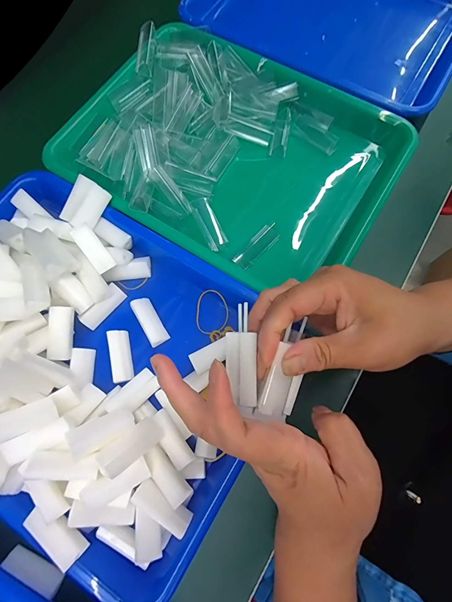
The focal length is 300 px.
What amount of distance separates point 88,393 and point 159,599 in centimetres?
15.4

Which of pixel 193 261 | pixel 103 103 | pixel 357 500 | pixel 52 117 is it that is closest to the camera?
pixel 357 500

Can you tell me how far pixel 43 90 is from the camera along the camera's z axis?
1.508m

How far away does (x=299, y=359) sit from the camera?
0.181 meters

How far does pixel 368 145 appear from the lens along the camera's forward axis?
34.1cm

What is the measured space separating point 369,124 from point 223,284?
24.8 cm

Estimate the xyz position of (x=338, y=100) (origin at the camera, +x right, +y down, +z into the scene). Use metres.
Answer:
(0.124, -0.222, 0.336)

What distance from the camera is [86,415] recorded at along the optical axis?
24.5 centimetres

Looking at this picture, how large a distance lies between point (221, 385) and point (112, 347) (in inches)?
6.07

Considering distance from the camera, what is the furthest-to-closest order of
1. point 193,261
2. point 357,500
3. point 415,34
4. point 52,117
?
point 52,117 → point 415,34 → point 193,261 → point 357,500

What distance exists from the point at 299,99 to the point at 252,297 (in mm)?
245

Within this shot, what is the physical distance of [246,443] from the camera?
0.147 meters

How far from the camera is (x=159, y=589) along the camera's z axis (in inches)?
8.48

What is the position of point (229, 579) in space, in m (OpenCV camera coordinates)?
(0.003, 0.229, 0.250)

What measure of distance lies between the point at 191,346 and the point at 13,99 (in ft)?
6.424

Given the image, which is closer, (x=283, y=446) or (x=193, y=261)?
(x=283, y=446)

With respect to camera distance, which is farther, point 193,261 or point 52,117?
point 52,117

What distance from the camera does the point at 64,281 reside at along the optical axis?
10.42 inches

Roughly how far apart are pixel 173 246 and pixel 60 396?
158mm

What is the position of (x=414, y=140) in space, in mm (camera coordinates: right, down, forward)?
(195, -166, 314)

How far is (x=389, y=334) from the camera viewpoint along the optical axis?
0.178m

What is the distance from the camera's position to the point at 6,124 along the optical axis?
166.6cm

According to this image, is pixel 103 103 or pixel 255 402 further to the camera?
pixel 103 103
